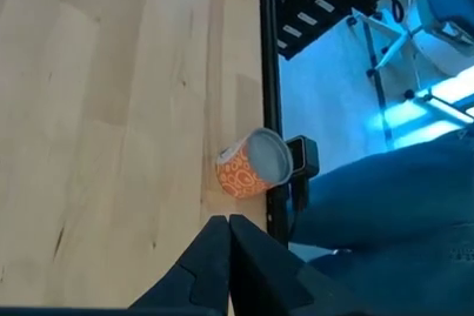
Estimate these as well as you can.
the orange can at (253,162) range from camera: 39.9 centimetres
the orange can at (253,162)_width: 5.8 centimetres
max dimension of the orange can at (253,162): 8.6 centimetres
